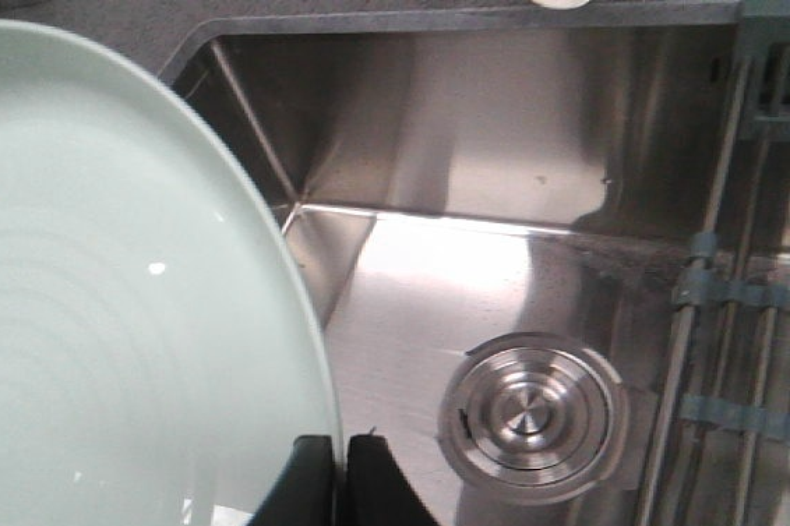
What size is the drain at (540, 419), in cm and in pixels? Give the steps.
Physical size ~ 12.9 cm
Edge pixels: (445, 398), (621, 438)
Apparent size = sqrt((621 - 445)**2 + (438 - 398)**2) = 180 px
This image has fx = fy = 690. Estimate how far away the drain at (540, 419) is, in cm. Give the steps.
Distance = focal length * physical size / apparent size = 690 * 12.9 / 180 = 49.5 cm
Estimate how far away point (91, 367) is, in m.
0.17
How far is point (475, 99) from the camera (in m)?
0.52
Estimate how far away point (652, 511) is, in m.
0.28
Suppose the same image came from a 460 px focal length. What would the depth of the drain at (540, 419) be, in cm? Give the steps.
Distance = focal length * physical size / apparent size = 460 * 12.9 / 180 = 33.0 cm
